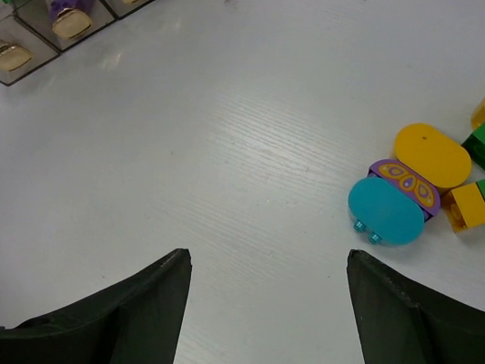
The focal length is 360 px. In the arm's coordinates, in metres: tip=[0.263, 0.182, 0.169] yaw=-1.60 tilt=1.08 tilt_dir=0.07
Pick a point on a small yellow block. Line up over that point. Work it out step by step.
Small yellow block: at (470, 207)
Where the gripper would land: (306, 271)
Gap right in the picture ≈ 0.128 m
Gap up in the picture ≈ 0.045 m
Picture right, in the arm's axes = (cos(yaw), sin(yaw)) = (cos(-1.60), sin(-1.60)) = (-0.029, -1.000)
Picture up, in the arm's axes = (-sin(yaw), cos(yaw)) = (1.000, -0.029)
Move = gap right × picture right + gap up × picture up = 0.128 × (-0.029, -1.000) + 0.045 × (1.000, -0.029) = (0.041, -0.129) m
New position = tip + move = (0.263, 0.182) + (0.041, -0.129) = (0.304, 0.053) m
Length of the move = √(0.041² + (-0.129)²) = 0.135 m
Already lined up (within 0.02 m)? 0.135 ≥ 0.02, so no
